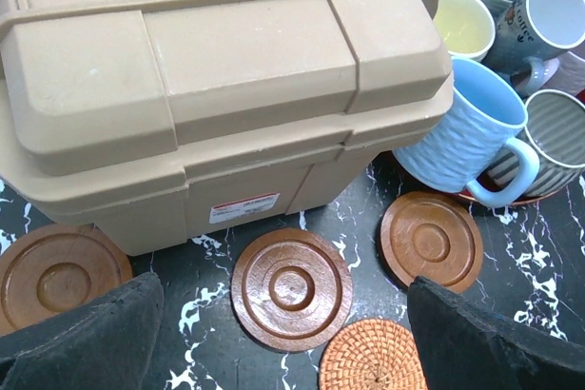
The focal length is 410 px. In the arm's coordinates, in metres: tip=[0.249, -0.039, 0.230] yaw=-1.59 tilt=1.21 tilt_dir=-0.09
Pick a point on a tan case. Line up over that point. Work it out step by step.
Tan case: at (180, 114)
Going straight down, the gripper lands at: (236, 333)
Offset right in the picture ≈ -0.043 m
Offset up in the picture ≈ 0.072 m
Picture right, in the arm's axes = (cos(yaw), sin(yaw)) = (cos(-1.59), sin(-1.59)) = (-0.019, -1.000)
Picture up, in the arm's axes = (-sin(yaw), cos(yaw)) = (1.000, -0.019)
Move = offset right × picture right + offset up × picture up = -0.043 × (-0.019, -1.000) + 0.072 × (1.000, -0.019) = (0.073, 0.042) m
New position = tip + move = (0.249, -0.039) + (0.073, 0.042) = (0.322, 0.003) m
Distance to move = √(0.073² + 0.042²) = 0.084 m
Lined up already (within 0.02 m)? 0.084 ≥ 0.02, so no
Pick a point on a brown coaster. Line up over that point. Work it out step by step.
Brown coaster: at (291, 288)
Going straight down, the gripper lands at: (236, 333)
Offset right in the picture ≈ 0.046 m
Offset up in the picture ≈ 0.041 m
Picture right, in the arm's axes = (cos(yaw), sin(yaw)) = (cos(-1.59), sin(-1.59)) = (-0.019, -1.000)
Picture up, in the arm's axes = (-sin(yaw), cos(yaw)) = (1.000, -0.019)
Move = offset right × picture right + offset up × picture up = 0.046 × (-0.019, -1.000) + 0.041 × (1.000, -0.019) = (0.040, -0.047) m
New position = tip + move = (0.249, -0.039) + (0.040, -0.047) = (0.289, -0.086) m
Distance to move = √(0.040² + (-0.047)²) = 0.062 m
Lined up already (within 0.02 m)? 0.062 ≥ 0.02, so no
